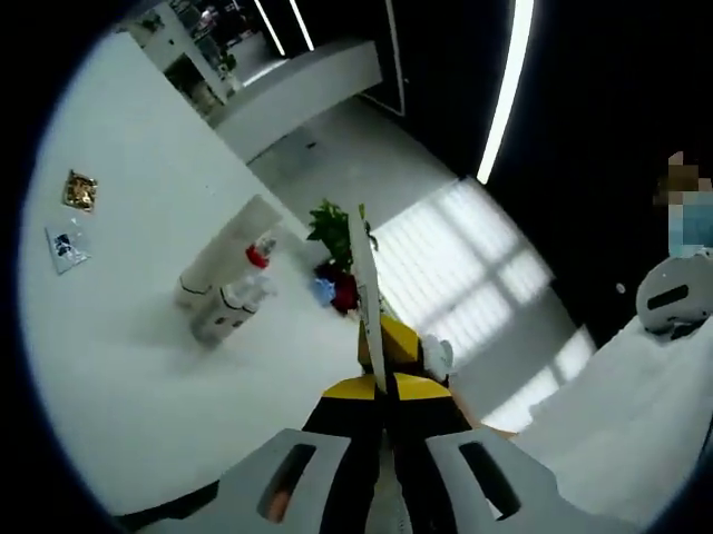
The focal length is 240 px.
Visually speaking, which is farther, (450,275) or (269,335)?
(450,275)

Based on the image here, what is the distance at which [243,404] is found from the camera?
0.771ft

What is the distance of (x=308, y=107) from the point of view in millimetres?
2216

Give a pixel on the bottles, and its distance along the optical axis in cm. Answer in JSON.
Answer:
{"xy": [230, 292], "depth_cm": 22.8}

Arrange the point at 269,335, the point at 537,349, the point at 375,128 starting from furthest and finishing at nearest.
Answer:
the point at 375,128 → the point at 537,349 → the point at 269,335

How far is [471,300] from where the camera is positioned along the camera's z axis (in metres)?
2.25

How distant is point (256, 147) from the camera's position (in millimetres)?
2318

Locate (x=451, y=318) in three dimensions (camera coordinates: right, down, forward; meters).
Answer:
(0.721, 0.444, 2.244)

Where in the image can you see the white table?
[121,378]

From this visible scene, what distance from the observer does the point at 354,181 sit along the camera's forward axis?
2689 mm

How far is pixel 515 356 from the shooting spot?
6.642ft

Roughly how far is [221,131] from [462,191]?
2.88m

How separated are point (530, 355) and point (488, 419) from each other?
801mm

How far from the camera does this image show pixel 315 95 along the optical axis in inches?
82.99

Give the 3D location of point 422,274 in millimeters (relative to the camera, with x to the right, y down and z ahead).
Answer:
(444, 1, 2380)

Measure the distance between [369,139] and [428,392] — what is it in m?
3.32

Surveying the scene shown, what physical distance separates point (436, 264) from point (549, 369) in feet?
5.81

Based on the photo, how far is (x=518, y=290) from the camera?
7.200 feet

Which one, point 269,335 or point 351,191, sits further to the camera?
point 351,191
